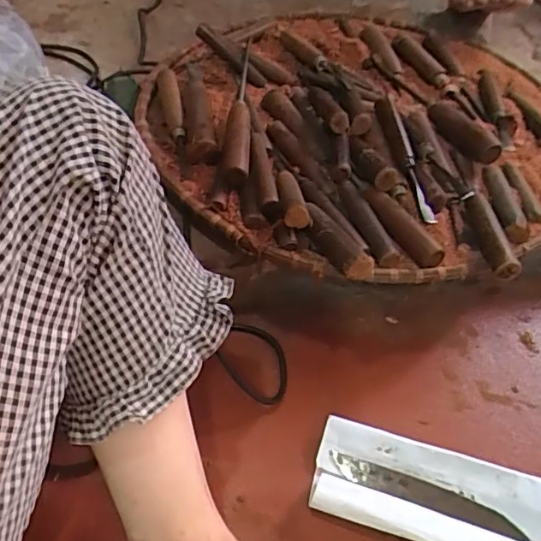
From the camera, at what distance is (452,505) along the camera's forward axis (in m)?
0.506

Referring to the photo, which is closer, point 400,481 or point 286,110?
point 400,481

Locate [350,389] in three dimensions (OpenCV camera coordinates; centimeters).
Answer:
(8.4, 12.6, 58.8)

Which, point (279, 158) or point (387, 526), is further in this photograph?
point (279, 158)

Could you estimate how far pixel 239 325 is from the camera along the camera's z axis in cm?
62.2

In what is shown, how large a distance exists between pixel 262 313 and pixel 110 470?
26.2 centimetres

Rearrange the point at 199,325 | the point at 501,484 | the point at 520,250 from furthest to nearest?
1. the point at 520,250
2. the point at 501,484
3. the point at 199,325

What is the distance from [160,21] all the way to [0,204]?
0.805m

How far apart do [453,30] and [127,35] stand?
547 millimetres

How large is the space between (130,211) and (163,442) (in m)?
0.176

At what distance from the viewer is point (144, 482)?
0.410 metres

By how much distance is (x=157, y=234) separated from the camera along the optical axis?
16.22 inches

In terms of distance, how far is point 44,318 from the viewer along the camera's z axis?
13.53 inches

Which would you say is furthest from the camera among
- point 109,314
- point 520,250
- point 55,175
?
point 520,250

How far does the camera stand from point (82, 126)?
0.362 m

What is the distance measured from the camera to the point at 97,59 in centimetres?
86.8

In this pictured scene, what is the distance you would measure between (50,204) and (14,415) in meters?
0.132

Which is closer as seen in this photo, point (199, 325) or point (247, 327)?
point (199, 325)

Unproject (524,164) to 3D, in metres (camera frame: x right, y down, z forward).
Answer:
(0.292, -0.121, 0.672)

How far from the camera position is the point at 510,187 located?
639 mm

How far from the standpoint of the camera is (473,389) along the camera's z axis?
601 millimetres

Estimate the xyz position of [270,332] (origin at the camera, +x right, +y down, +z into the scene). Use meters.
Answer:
(-0.001, 0.070, 0.622)

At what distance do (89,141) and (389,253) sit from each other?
0.304 metres
